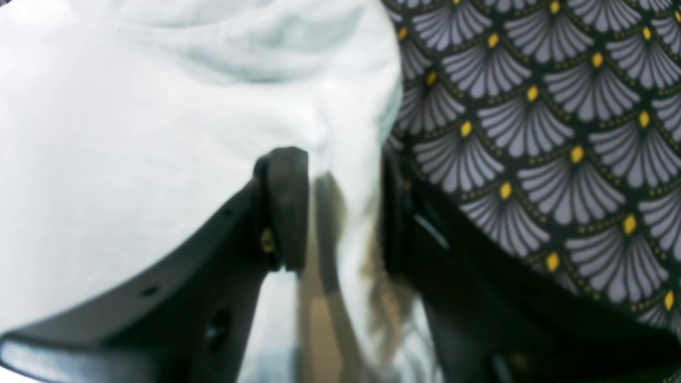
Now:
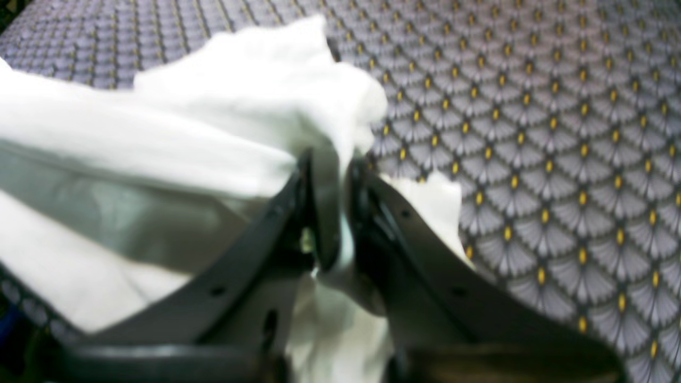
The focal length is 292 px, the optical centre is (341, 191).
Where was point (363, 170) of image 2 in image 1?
on the gripper
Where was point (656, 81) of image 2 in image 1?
out of view
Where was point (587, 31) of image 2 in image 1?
out of view
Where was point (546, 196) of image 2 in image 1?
out of view
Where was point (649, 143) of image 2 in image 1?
out of view
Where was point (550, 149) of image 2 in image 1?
out of view
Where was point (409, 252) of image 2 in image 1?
on the gripper
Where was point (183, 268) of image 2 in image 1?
out of view
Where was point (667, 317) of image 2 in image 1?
out of view
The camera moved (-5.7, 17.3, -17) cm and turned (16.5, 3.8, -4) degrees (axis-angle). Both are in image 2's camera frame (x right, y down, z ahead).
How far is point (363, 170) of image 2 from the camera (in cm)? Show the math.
Match in image 1: it moves with the camera, so can't triangulate
Estimated depth: about 10.6 cm
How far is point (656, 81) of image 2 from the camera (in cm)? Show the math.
Match in image 1: out of view, so can't triangulate
Estimated depth: about 22.3 cm
